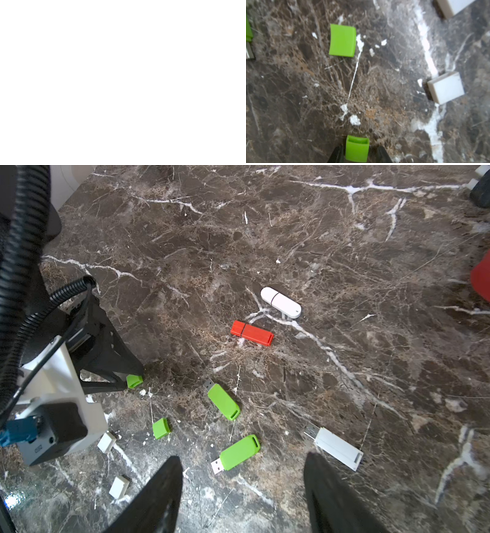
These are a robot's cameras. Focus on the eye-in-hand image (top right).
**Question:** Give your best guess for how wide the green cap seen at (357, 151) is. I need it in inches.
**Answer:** 0.7 in

